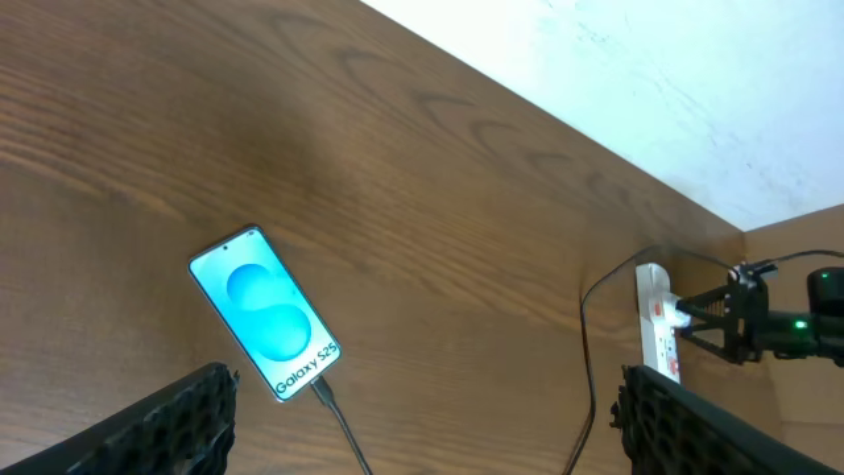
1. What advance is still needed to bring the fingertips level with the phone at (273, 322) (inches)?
around 9.2 inches
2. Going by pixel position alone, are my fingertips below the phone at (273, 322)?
yes
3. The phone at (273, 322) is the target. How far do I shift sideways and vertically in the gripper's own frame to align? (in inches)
left 5.3 inches and down 6.3 inches
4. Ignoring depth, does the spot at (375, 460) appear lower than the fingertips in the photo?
yes
